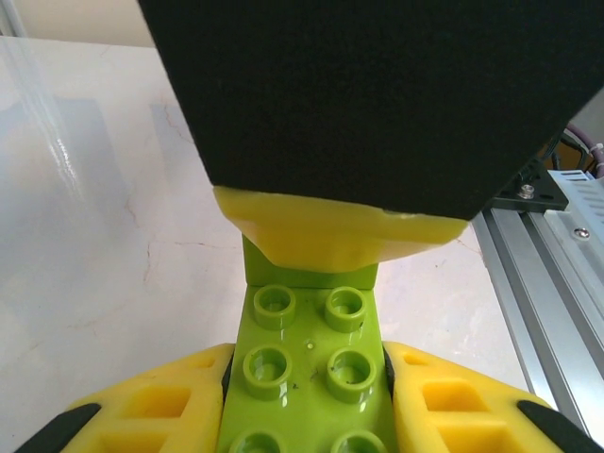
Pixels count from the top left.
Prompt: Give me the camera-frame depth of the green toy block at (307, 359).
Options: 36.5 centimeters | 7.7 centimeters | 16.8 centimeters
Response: 7.7 centimeters

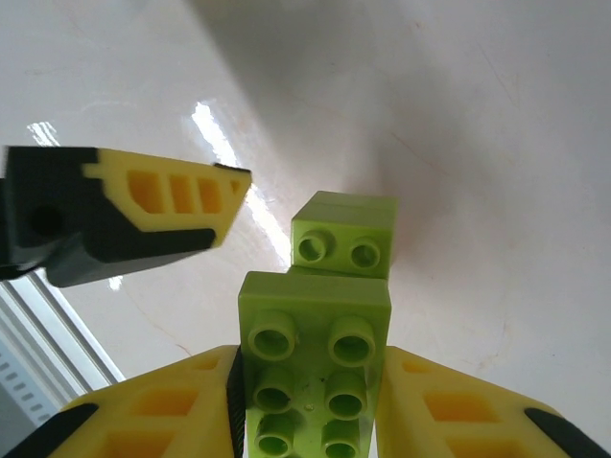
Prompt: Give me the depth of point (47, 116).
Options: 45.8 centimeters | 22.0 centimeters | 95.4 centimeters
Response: 22.0 centimeters

